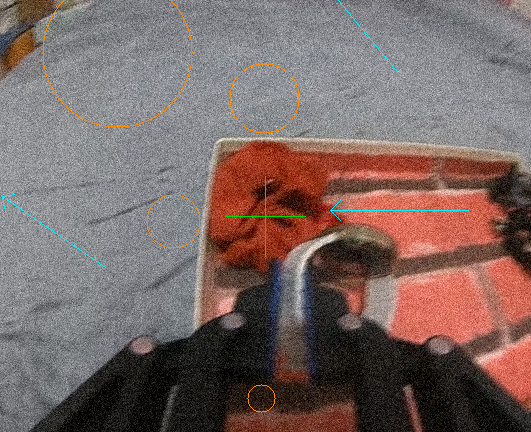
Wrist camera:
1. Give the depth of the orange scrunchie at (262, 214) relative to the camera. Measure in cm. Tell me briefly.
About 17.3 cm from the camera.
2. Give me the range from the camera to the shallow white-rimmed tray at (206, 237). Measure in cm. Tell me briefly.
Depth: 16.9 cm.
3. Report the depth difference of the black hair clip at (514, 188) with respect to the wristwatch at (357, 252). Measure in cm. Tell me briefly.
Roughly 8.2 cm farther from the camera.
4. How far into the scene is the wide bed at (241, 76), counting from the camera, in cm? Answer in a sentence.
It's roughly 35.9 cm from the lens.
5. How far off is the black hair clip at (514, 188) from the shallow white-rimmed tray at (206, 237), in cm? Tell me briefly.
28.1 cm or so.
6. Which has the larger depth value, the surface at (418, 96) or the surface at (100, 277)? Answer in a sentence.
It's the surface at (418, 96).
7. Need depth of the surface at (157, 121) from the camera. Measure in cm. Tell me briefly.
Approximately 29.3 cm.
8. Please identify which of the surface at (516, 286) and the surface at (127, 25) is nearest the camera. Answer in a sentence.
The surface at (516, 286) is closest.
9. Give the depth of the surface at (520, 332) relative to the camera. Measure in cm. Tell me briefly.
14.9 cm or so.
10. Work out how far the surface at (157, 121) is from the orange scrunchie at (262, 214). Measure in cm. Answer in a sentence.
That's roughly 19.5 cm.
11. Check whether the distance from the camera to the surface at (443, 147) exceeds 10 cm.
Yes.
